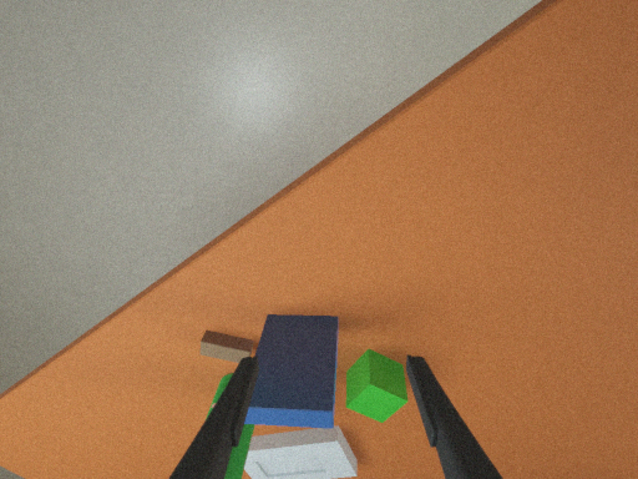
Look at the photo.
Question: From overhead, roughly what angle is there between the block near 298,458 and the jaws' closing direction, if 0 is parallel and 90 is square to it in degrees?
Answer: 18

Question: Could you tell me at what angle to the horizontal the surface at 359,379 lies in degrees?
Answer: 90

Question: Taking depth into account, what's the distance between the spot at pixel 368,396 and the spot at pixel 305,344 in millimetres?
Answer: 86

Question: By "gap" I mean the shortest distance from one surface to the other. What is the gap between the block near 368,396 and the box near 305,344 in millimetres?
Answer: 39

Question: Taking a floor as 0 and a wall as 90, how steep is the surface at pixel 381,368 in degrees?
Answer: 90

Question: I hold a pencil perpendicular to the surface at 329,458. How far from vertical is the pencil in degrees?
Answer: 1

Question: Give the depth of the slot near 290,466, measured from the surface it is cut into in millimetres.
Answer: 4

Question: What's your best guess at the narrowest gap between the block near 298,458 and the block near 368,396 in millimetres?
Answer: 94

